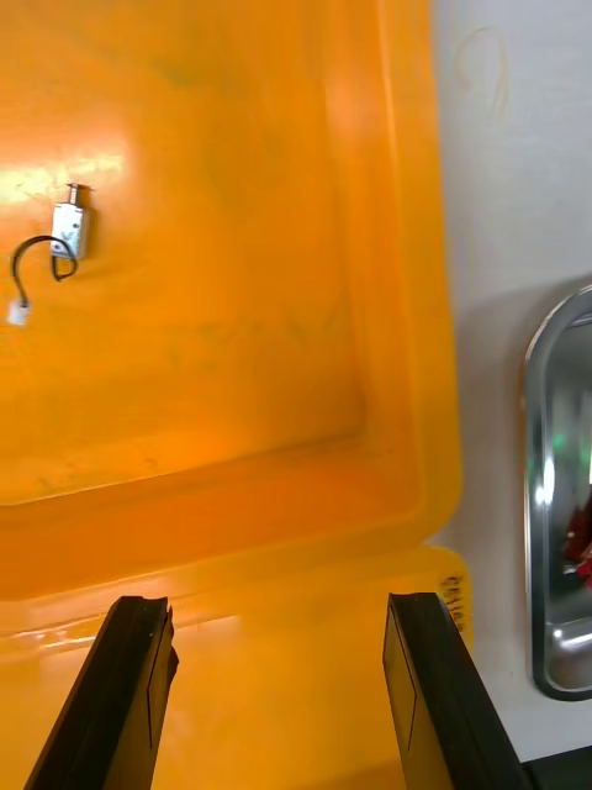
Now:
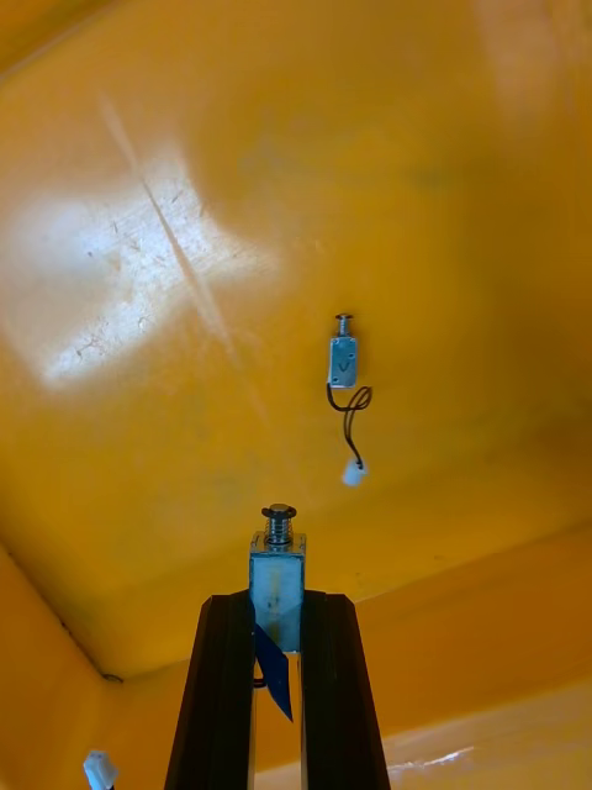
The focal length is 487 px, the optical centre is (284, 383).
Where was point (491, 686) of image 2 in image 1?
[142, 563]
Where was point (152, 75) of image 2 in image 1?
out of view
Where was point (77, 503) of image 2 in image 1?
out of view
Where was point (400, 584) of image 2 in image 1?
[109, 483]
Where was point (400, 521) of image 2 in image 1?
[115, 417]
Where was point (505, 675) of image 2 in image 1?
[158, 555]
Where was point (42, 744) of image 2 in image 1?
out of view
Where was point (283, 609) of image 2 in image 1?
out of view
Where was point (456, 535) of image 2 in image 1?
[169, 440]
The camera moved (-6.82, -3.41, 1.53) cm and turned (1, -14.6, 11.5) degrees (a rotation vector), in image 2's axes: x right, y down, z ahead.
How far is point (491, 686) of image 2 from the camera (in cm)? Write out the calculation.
Match in image 1: (142, 563)
Lens distortion: small
Without the rotation = (142, 563) rotated by (-1, 14.6, -11.5) degrees = (307, 579)
Disparity in x = 307 - 491 = -184 px
Pixels from centre = 307 - 284 = 23 px
Depth = (focal length * move right - pixels from centre * move ahead) / disparity = (487 * (-6.82) - 23 * 1.53) / (-184) = (-3321.34 - 35.19) / (-184) = -3356.53 / (-184) = 18.2 cm
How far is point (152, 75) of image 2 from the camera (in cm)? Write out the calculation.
Match in image 1: out of view, so can't triangulate
Estimated depth ~ 17.1 cm
